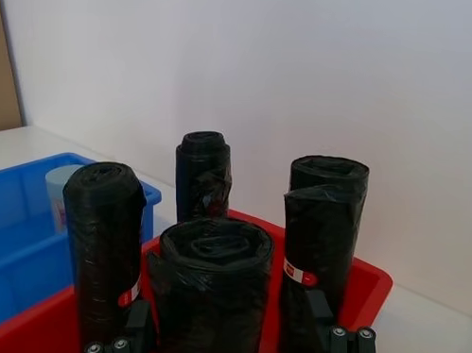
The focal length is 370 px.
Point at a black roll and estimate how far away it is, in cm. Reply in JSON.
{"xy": [211, 270], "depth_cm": 13.5}
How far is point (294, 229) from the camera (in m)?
0.23
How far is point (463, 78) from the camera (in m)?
0.30
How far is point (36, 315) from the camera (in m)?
0.23
